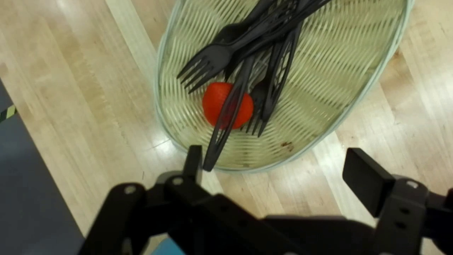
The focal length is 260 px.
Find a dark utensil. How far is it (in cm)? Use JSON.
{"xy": [231, 105], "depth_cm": 21.2}
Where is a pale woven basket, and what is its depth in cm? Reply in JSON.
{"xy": [351, 34], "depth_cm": 21.8}
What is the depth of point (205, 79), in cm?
22.2
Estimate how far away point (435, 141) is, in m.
0.241
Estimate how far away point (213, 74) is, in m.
0.220
